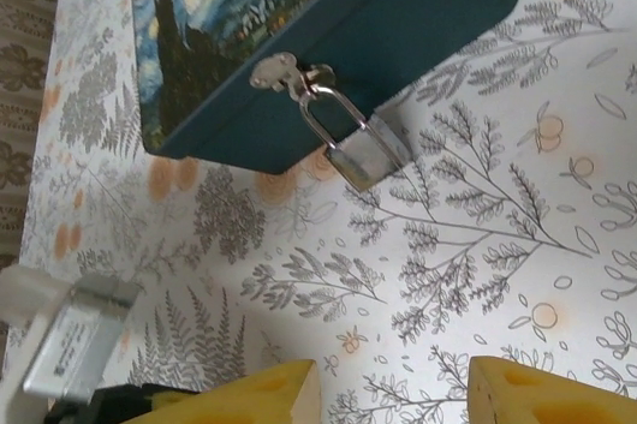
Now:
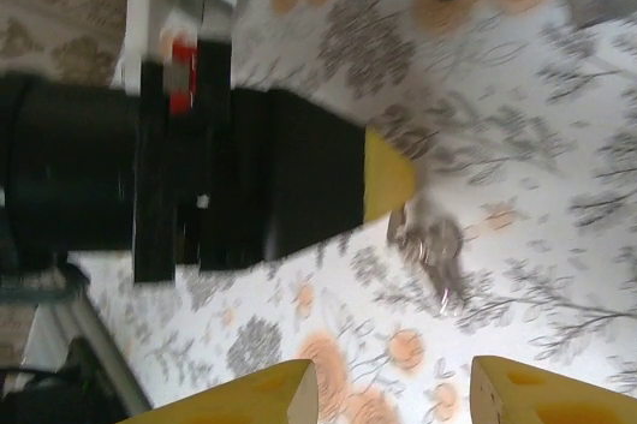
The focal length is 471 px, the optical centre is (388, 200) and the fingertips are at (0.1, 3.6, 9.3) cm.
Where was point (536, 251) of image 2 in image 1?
[379, 365]
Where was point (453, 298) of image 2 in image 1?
[334, 420]
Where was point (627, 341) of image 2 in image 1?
[451, 421]
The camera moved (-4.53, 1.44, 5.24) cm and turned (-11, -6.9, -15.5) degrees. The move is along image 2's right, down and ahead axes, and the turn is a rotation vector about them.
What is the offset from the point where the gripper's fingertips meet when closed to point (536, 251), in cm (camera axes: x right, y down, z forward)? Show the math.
Match in image 1: (379, 365)
Lens distortion: small
Without the rotation = (379, 365) rotated by (11, 6.9, 15.5) degrees = (404, 269)
Shift in x = 404 - 536 = -132 px
Pixels from centre = 404 - 388 = 16 px
Depth = (focal length * move right - pixels from centre * move ahead) / shift = (471 * (-4.53) - 16 * 5.24) / (-132) = (-2133.63 - 83.84) / (-132) = -2217.47 / (-132) = 16.8 cm
Right of the camera = (x - centre x) * depth / focal length = (536 - 388) * 16.8 / 471 = 5.3 cm
Down from the camera = (y - centre y) * depth / focal length = (251 - 200) * 16.8 / 471 = 1.8 cm
From the fingertips = (right, down, depth) - fingertips = (5.3, 1.8, 16.8) - (0.1, 3.6, 9.3) = (5.2, -1.8, 7.5) cm
If I closed now, would that point be between the fingertips? no
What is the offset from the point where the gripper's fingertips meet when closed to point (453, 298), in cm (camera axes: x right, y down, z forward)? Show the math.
Match in image 1: (334, 420)
Lens distortion: small
Without the rotation = (334, 420) rotated by (11, 6.9, 15.5) degrees = (351, 304)
Shift in x = 351 - 453 = -102 px
Pixels from centre = 351 - 388 = -37 px
Depth = (focal length * move right - pixels from centre * move ahead) / shift = (471 * (-4.53) - (-37) * 5.24) / (-102) = (-2133.63 - (-193.88)) / (-102) = -1939.75 / (-102) = 19.0 cm
Right of the camera = (x - centre x) * depth / focal length = (453 - 388) * 19.0 / 471 = 2.6 cm
Down from the camera = (y - centre y) * depth / focal length = (298 - 200) * 19.0 / 471 = 4.0 cm
From the fingertips = (right, down, depth) - fingertips = (2.6, 4.0, 19.0) - (0.1, 3.6, 9.3) = (2.5, 0.4, 9.7) cm
If I closed now, would that point be between the fingertips? no
